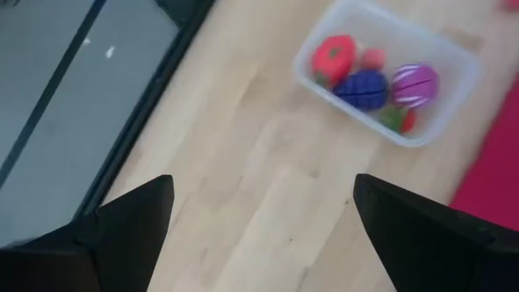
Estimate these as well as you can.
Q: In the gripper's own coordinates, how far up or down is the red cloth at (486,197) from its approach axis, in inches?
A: 4.5 down
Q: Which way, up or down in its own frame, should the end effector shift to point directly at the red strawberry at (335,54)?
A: up
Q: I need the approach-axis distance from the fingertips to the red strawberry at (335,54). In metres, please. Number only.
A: 0.254
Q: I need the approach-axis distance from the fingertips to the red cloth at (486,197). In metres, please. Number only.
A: 0.182
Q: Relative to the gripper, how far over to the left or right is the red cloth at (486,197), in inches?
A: 10.6 right
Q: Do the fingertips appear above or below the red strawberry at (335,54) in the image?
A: below
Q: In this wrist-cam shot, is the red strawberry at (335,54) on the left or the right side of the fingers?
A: right
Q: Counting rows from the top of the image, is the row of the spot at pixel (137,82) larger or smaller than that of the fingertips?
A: smaller
